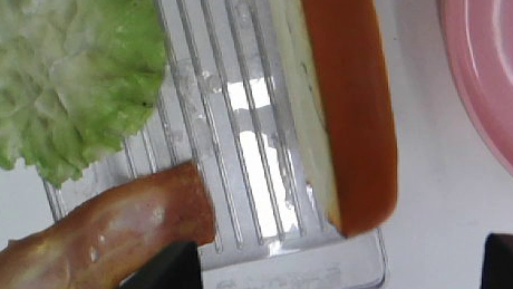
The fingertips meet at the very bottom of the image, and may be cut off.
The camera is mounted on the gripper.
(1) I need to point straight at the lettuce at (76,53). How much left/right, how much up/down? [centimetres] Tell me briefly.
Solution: 11.4 cm to the left and 1.8 cm up.
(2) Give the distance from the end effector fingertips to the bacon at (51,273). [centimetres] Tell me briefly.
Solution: Looks like 14.9 cm.
